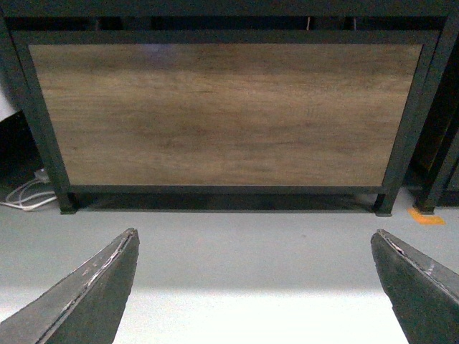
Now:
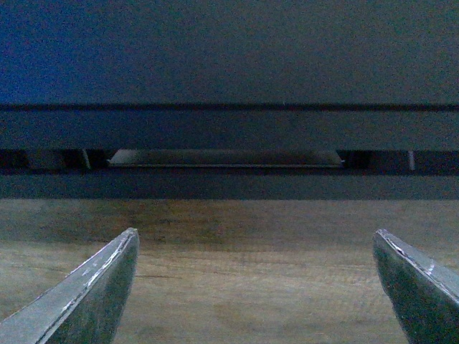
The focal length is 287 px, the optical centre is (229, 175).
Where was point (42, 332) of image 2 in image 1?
on the gripper
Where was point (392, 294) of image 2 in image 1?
on the gripper
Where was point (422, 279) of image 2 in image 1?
on the gripper
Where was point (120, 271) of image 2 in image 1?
on the gripper
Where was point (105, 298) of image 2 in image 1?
on the gripper
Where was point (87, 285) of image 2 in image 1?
on the gripper
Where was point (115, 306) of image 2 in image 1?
on the gripper
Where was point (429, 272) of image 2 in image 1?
on the gripper
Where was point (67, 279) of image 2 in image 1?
on the gripper
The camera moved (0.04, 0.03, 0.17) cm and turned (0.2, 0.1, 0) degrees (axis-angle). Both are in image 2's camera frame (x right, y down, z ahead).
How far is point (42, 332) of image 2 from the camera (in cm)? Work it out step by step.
In image 1: it moves with the camera, so can't triangulate
Depth by eye: about 5.8 cm
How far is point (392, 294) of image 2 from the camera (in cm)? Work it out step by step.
In image 1: it moves with the camera, so can't triangulate
Depth by eye: about 8.9 cm
